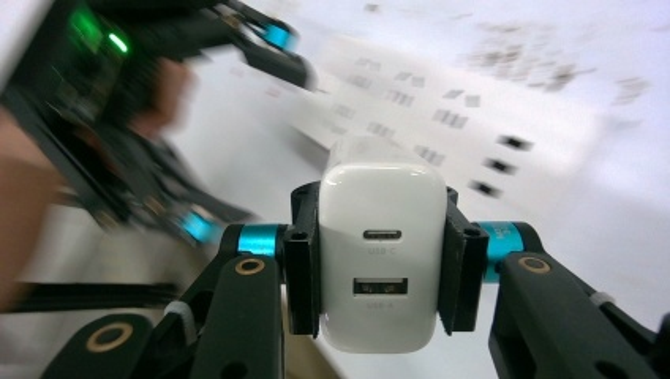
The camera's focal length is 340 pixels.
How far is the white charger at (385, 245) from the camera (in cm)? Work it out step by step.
Actual size ~ 3.0 cm
Opposite edges: (321, 245), (441, 245)
Size in the image = 441 - 321 = 120 px
Depth = focal length * actual size / size in the image = 340 * 3.0 / 120 = 8.5 cm
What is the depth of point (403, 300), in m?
0.09
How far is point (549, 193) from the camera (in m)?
0.16
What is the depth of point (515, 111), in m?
0.18
